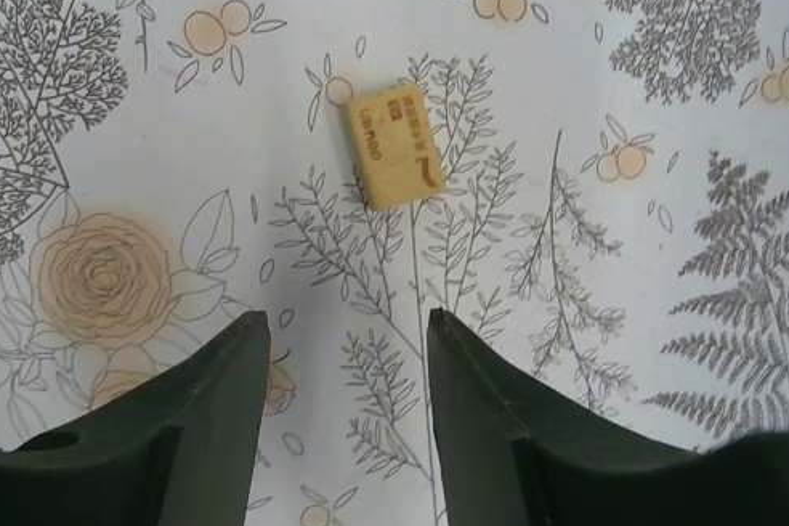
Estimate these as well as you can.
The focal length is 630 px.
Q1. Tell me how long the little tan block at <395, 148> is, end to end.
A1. ~3.1 cm

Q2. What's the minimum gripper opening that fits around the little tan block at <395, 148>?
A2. ~2.2 cm

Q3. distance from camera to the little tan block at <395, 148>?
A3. ~17.6 cm

